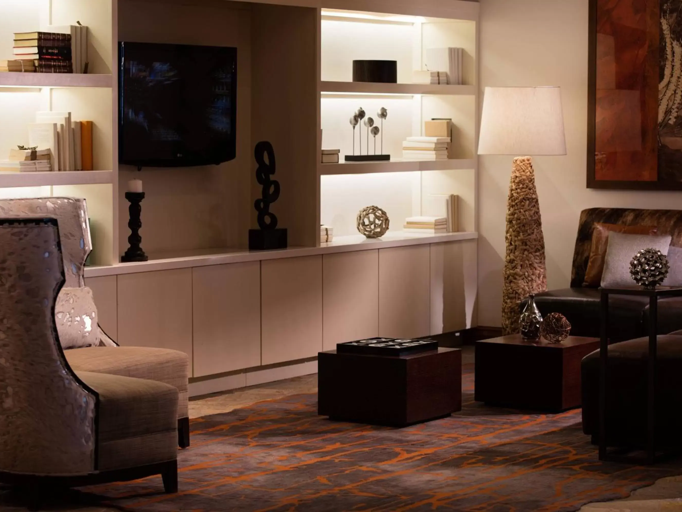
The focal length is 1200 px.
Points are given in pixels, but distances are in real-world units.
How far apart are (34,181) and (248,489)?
2.00 metres

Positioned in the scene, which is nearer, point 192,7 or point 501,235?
point 192,7

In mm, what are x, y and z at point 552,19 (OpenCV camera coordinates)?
(1405, -1575, 7968)

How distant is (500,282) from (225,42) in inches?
101

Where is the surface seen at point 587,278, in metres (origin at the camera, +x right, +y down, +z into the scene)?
(1.52, 0.14, 7.36)

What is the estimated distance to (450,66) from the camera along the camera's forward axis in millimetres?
8233

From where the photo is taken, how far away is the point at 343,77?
311 inches

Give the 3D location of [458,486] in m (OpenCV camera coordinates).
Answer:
(0.45, 0.87, 4.54)

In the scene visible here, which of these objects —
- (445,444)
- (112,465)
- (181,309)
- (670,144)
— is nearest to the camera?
(112,465)

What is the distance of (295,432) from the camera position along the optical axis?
18.0 ft

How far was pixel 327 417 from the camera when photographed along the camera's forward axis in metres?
5.82

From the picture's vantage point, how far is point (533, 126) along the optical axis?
23.8ft

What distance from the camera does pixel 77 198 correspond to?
532 centimetres

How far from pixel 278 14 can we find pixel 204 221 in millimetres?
1333

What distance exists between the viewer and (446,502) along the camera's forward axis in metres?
4.31

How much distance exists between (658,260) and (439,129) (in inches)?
140

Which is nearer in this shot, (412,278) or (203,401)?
(203,401)

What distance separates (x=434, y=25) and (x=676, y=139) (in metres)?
1.92

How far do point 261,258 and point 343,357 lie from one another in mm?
1261

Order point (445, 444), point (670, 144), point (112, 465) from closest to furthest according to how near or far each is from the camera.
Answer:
point (112, 465) → point (445, 444) → point (670, 144)

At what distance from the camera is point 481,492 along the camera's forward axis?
4450mm

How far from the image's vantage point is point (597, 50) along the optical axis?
305 inches
